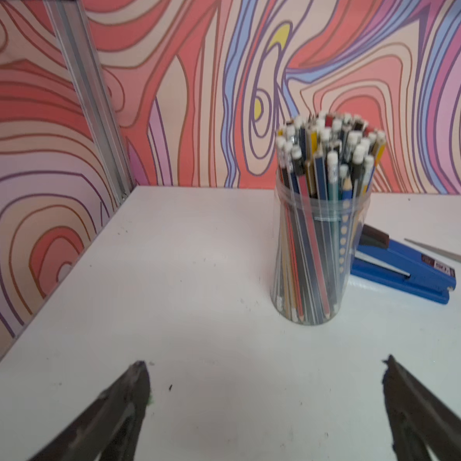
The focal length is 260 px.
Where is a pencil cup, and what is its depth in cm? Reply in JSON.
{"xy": [319, 231], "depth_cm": 21.6}
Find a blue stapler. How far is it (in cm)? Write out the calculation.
Position in the image: (387, 263)
Edges: (398, 289), (412, 248)
Span in the image = √((412 − 398)² + (289 − 248)²) = 43 px
Actual span ≈ 5.0 cm
Depth = focal length × actual span ÷ span in the image = 260 × 5.0 ÷ 43 = 30.2 cm
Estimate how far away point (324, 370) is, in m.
0.25
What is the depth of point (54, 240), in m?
0.38
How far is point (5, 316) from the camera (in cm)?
30.3
